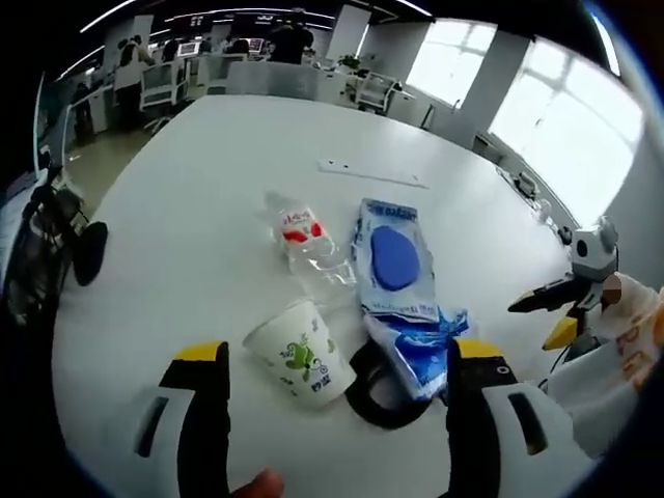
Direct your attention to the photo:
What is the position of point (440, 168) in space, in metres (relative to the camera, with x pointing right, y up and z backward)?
(0.342, 0.262, -0.648)

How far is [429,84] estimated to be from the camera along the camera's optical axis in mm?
2740

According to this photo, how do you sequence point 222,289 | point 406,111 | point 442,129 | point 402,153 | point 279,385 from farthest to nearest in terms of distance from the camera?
point 406,111, point 442,129, point 402,153, point 222,289, point 279,385

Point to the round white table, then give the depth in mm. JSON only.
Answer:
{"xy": [187, 228], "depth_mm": 249}

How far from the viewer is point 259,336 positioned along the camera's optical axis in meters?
0.15

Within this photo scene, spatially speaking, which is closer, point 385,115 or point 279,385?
point 279,385

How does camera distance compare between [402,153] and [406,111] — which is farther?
[406,111]

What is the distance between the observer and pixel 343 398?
0.18m

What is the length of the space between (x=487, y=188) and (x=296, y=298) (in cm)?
87.6

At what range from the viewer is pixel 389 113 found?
276.8 cm

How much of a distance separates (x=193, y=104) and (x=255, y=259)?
760 millimetres

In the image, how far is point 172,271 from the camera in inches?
8.13

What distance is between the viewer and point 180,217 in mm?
256

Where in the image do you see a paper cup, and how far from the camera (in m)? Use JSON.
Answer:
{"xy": [299, 363], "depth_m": 0.143}

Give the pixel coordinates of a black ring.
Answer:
(378, 392)

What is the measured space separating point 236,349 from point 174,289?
0.10 meters

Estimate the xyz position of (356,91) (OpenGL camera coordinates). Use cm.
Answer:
(25.2, 219.7, -254.9)

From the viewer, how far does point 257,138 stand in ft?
1.48

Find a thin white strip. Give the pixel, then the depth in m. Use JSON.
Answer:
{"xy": [358, 173], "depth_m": 0.453}

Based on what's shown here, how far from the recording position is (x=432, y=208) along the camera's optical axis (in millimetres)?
454

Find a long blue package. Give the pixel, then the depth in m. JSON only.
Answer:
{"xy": [392, 259], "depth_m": 0.299}

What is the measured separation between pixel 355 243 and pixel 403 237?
0.09 m

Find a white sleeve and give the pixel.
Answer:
[612,342]
